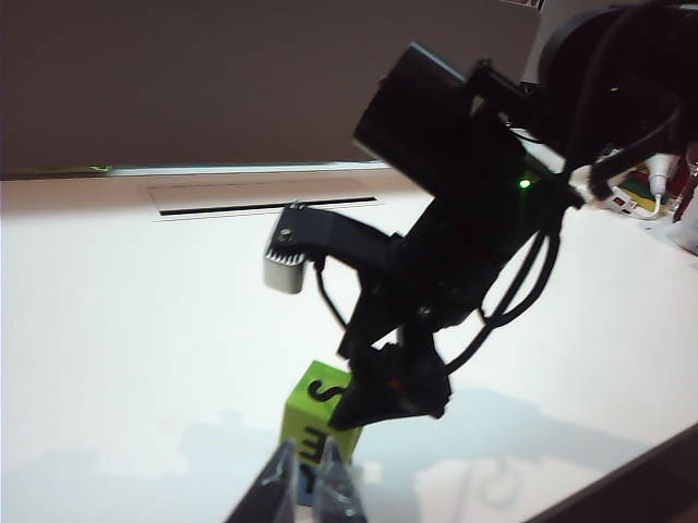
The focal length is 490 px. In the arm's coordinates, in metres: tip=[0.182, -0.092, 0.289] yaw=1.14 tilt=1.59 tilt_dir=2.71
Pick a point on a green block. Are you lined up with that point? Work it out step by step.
Green block: at (311, 403)
Where the gripper would land if it went straight down: below the picture
Error right in the picture ≈ 0.002 m
Error up in the picture ≈ 0.198 m
Picture right, in the arm's axes = (cos(yaw), sin(yaw)) = (cos(1.14), sin(1.14)) = (0.418, 0.909)
Picture up, in the arm's axes = (-sin(yaw), cos(yaw)) = (-0.909, 0.418)
Move = error right * picture right + error up * picture up = 0.002 * (0.418, 0.909) + 0.198 * (-0.909, 0.418) = (-0.179, 0.085) m
New position = tip + move = (0.182, -0.092) + (-0.179, 0.085) = (0.003, -0.007) m
Distance to move = sqrt((-0.179)^2 + 0.085^2) = 0.198 m
Lined up (within 0.02 m)? 0.198 >= 0.02, so no
